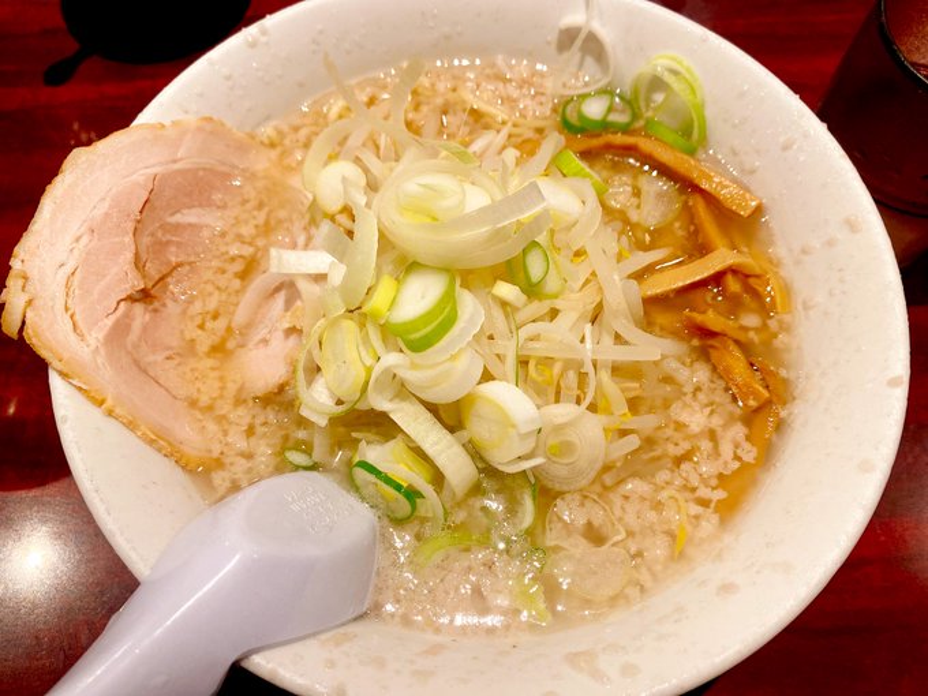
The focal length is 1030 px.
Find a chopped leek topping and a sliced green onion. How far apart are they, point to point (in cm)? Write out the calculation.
Chopped leek topping: at (500, 421), depth ~ 24.7 cm
Sliced green onion: at (434, 442), depth ~ 25.2 cm
Gap in the image plane ~ 1.7 cm
Depth gap = 25.2 - 24.7 = 0.5 cm
Total distance = sqrt(gap in the image plane**2 + depth gap**2) = sqrt(1.7**2 + 0.5**2) = 1.8 cm
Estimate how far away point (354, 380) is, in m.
0.25
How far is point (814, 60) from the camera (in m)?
0.35
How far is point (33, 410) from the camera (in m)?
0.30
